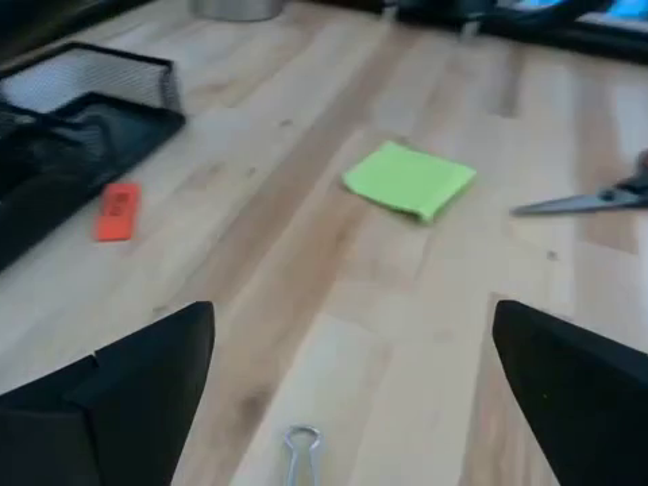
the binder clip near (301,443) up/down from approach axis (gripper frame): 9.0 cm down.
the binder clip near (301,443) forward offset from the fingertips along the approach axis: 5.4 cm.
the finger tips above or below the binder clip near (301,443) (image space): Above.
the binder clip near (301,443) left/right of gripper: Left.
